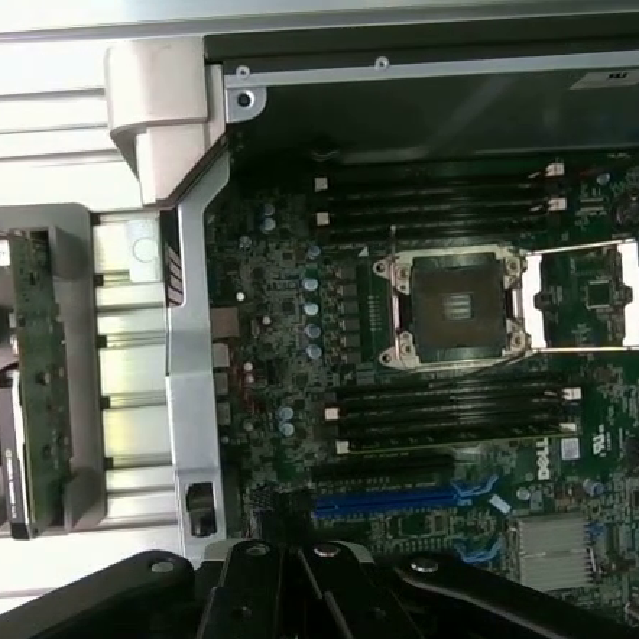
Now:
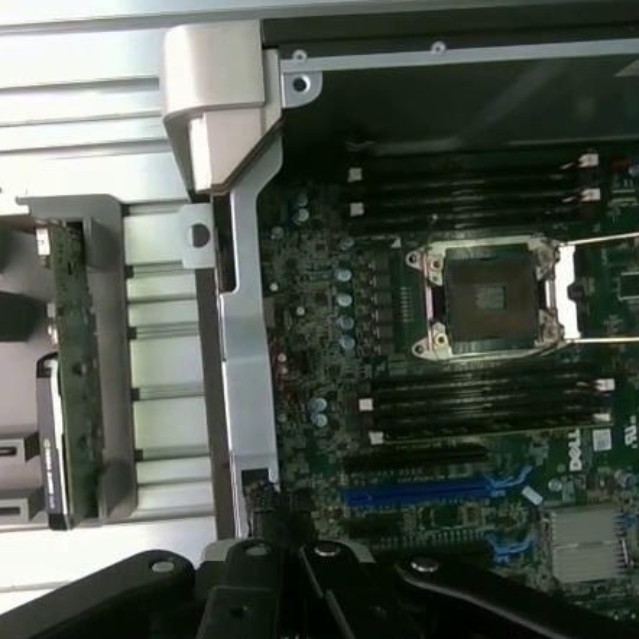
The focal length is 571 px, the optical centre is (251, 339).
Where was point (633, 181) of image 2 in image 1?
[602, 190]
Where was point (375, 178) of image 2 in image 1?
[341, 187]
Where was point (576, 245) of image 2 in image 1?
[542, 254]
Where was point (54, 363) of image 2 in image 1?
[15, 373]
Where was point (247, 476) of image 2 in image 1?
[196, 489]
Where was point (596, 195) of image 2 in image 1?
[562, 205]
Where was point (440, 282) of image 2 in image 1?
[407, 291]
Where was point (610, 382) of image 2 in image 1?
[577, 391]
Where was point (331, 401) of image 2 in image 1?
[298, 409]
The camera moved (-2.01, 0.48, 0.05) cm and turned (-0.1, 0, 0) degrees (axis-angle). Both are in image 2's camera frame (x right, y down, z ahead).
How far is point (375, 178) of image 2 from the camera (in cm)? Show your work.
Same point in image 1: (341, 187)
Lens distortion: small
Without the rotation = (341, 187) rotated by (0.1, 0, 0) degrees = (341, 186)
Disparity in x = 341 - 375 = -34 px
Pixels from centre = 341 - 251 = 90 px
Depth = (focal length * move right - pixels from centre * move ahead) / disparity = (571 * (-2.01) - 90 * 0.05) / (-34) = (-1147.71 - 4.5) / (-34) = -1152.21 / (-34) = 33.9 cm
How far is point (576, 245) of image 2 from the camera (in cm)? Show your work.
Same point in image 1: (542, 254)
Lens distortion: small
Without the rotation = (542, 254) rotated by (0.1, 0, 0) degrees = (542, 253)
Disparity in x = 542 - 576 = -34 px
Pixels from centre = 542 - 251 = 291 px
Depth = (focal length * move right - pixels from centre * move ahead) / disparity = (571 * (-2.01) - 291 * 0.05) / (-34) = (-1147.71 - 14.55) / (-34) = -1162.26 / (-34) = 34.2 cm
